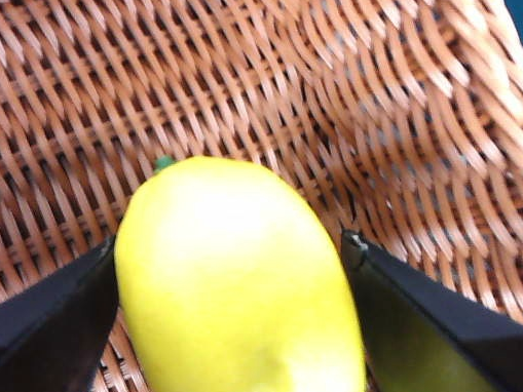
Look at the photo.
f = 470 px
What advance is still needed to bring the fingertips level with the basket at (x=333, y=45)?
Something like 0.03 metres.
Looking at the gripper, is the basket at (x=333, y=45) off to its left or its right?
That's right.
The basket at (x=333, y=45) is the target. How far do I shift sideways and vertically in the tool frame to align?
You'd move 0.03 metres right and 0.05 metres up.
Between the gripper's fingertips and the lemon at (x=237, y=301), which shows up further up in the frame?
The gripper's fingertips are further up in the frame.
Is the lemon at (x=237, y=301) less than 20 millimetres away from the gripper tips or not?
No
